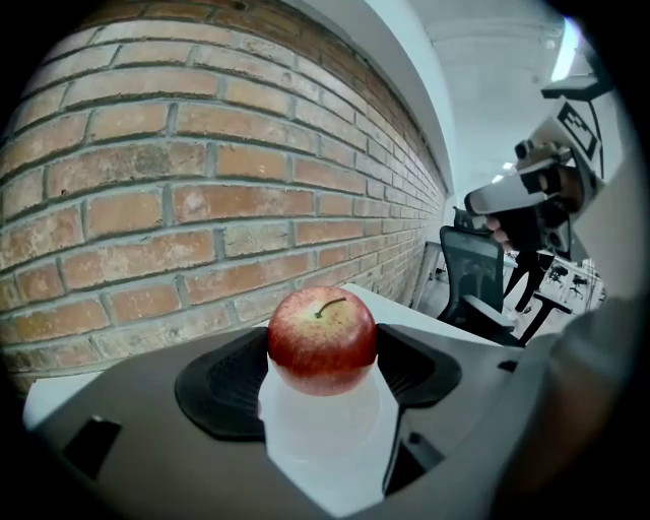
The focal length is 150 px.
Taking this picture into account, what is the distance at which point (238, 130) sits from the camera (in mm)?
158

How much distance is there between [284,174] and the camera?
0.23 metres

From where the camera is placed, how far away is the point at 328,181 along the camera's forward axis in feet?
0.96

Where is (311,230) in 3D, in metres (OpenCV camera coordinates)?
(-0.025, -0.055, 0.295)

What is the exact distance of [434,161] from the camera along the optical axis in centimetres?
101.1

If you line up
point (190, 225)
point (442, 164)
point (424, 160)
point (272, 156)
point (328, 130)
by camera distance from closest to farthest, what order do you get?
point (190, 225), point (272, 156), point (328, 130), point (424, 160), point (442, 164)

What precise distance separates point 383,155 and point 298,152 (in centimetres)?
33.4

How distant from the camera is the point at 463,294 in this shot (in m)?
0.61

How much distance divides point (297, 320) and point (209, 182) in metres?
0.20

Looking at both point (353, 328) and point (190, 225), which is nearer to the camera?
point (353, 328)

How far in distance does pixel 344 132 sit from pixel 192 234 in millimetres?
357

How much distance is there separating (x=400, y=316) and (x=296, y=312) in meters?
0.29

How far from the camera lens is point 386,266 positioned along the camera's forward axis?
62.5 centimetres

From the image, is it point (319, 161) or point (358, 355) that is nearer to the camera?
point (358, 355)

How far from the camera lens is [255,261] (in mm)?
231

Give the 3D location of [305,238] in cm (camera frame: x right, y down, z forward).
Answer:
(-3.6, -3.8, 29.0)

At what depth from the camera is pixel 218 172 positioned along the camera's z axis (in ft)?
0.53
